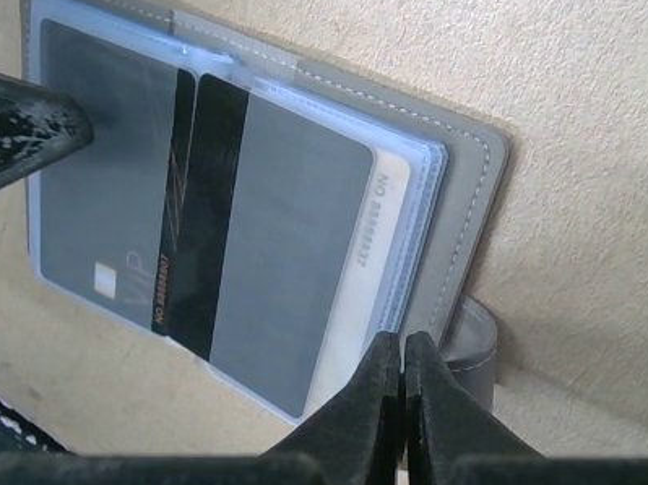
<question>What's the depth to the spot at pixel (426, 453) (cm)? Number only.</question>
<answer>7.7</answer>
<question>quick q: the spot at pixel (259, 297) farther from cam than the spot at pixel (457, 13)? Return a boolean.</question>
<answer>True</answer>
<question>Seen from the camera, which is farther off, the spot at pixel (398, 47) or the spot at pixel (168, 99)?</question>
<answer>spot at pixel (168, 99)</answer>
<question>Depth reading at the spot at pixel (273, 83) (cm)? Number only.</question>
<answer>16.7</answer>
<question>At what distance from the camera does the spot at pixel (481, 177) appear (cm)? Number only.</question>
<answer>14.9</answer>
